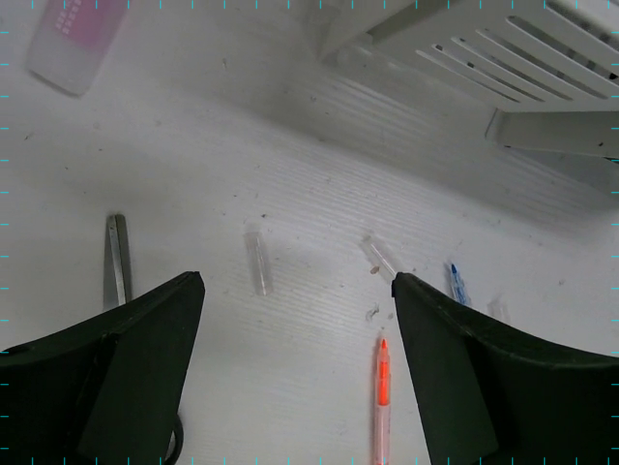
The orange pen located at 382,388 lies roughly 127 millimetres from the fingertips.
